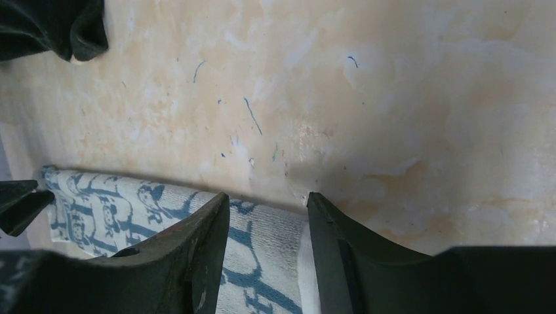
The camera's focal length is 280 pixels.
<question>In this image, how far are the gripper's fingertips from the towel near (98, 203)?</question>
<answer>Estimated at 26 centimetres.</answer>
